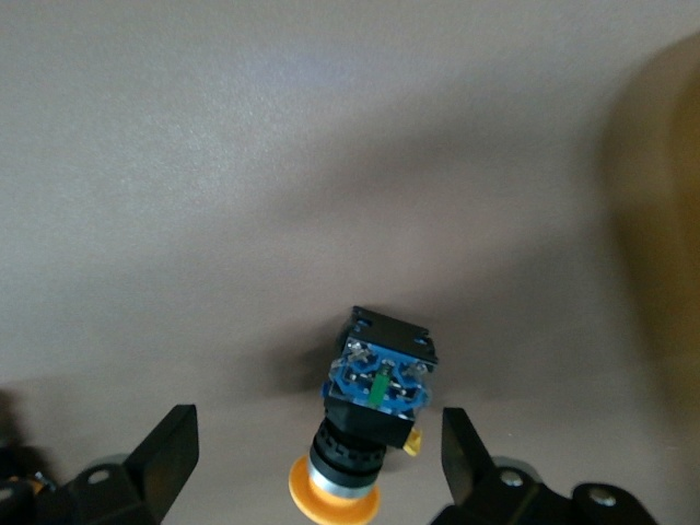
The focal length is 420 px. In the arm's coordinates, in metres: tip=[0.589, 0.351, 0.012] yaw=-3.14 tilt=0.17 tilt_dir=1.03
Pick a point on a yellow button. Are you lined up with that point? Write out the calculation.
Yellow button: pixel (374, 411)
Going straight down, the gripper lands at: (324, 418)
Error right in the picture ≈ 0.019 m
Error up in the picture ≈ 0.010 m
Picture right, in the arm's axes = (cos(yaw), sin(yaw)) = (cos(-3.14), sin(-3.14)) = (-1.000, -0.002)
Picture up, in the arm's axes = (-sin(yaw), cos(yaw)) = (0.002, -1.000)
Move = error right × picture right + error up × picture up = 0.019 × (-1.000, -0.002) + 0.010 × (0.002, -1.000) = (-0.019, -0.010) m
Goal = tip + move = (0.589, 0.351) + (-0.019, -0.010) = (0.570, 0.341) m
Distance to move = √((-0.019)² + (-0.010)²) = 0.021 m
Lined up (within 0.02 m)? 0.021 ≥ 0.02, so no
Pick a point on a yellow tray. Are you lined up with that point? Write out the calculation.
Yellow tray: pixel (667, 219)
Going straight down, the gripper lands at: (324, 418)
Error right in the picture ≈ 0.124 m
Error up in the picture ≈ 0.075 m
Picture right, in the arm's axes = (cos(yaw), sin(yaw)) = (cos(-3.14), sin(-3.14)) = (-1.000, -0.002)
Picture up, in the arm's axes = (-sin(yaw), cos(yaw)) = (0.002, -1.000)
Move = error right × picture right + error up × picture up = 0.124 × (-1.000, -0.002) + 0.075 × (0.002, -1.000) = (-0.124, -0.075) m
Goal = tip + move = (0.589, 0.351) + (-0.124, -0.075) = (0.465, 0.276) m
Distance to move = √((-0.124)² + (-0.075)²) = 0.145 m
Lined up (within 0.02 m)? 0.145 ≥ 0.02, so no
